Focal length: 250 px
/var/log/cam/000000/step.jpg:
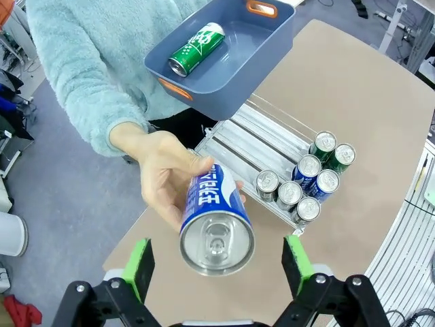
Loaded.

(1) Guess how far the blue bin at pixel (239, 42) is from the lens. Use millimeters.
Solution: ~493 millimetres.
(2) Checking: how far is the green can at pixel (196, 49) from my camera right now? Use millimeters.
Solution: ~451 millimetres.
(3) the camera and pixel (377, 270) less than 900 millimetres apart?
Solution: Yes.
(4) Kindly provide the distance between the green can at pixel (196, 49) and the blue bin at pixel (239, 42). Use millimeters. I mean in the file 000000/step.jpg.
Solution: ~106 millimetres.
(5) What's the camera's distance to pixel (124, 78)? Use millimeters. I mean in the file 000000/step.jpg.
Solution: ~537 millimetres.
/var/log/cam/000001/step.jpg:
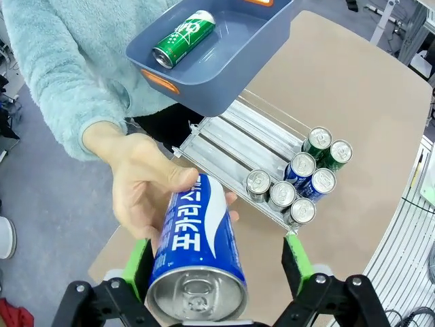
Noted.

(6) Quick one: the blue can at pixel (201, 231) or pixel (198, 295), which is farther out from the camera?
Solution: The blue can at pixel (201, 231).
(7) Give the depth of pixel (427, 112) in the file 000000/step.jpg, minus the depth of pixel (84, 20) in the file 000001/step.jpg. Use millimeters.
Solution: 251 millimetres.
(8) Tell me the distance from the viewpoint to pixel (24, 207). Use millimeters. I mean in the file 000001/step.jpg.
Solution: ~1647 millimetres.
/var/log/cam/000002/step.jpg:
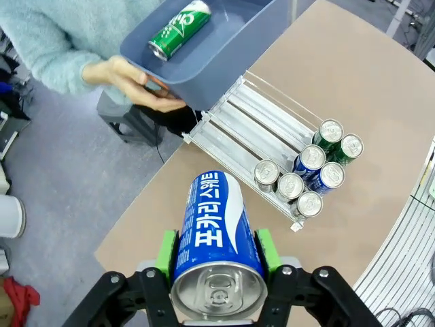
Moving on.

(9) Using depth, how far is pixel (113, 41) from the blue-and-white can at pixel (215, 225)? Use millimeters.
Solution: ~544 millimetres.
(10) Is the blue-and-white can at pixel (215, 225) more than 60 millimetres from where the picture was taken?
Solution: Yes.
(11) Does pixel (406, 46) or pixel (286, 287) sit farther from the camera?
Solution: Pixel (406, 46).
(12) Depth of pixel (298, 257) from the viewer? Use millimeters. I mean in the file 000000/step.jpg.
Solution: ~118 millimetres.
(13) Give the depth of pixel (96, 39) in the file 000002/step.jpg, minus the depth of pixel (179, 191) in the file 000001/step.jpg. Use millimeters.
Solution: 276 millimetres.
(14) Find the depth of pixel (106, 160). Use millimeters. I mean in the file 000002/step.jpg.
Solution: ~1700 millimetres.
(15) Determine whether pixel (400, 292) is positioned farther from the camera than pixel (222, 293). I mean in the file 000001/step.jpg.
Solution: Yes.
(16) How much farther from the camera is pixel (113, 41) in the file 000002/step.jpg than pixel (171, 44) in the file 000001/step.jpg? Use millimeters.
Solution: 102 millimetres.
